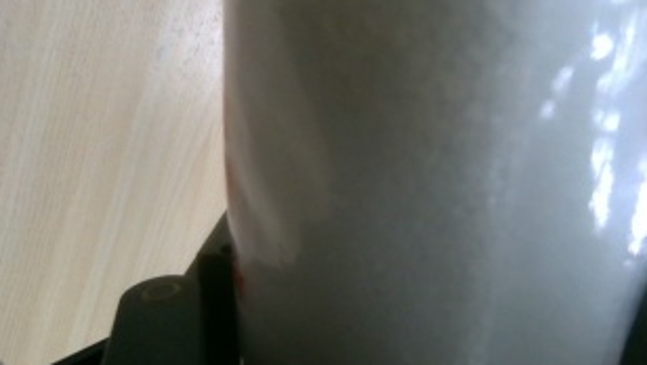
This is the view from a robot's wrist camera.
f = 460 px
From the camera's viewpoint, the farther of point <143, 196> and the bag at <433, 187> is point <143, 196>.
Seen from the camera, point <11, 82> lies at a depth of 6.6 inches.
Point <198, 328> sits 2.6 inches from the camera.
